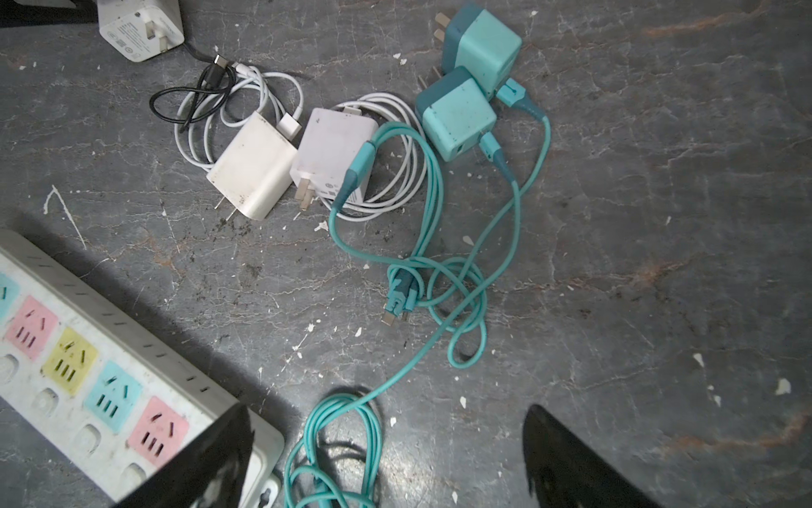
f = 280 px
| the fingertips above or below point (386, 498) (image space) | above |
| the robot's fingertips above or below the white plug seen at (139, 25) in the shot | below |
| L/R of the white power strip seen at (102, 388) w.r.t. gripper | left |
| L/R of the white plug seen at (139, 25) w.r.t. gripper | left |
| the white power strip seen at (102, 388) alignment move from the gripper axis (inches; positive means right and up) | -7.6, -3.0 |
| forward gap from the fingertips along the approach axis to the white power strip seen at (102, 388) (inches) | 3.0 |
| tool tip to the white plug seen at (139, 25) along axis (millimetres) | 227 |
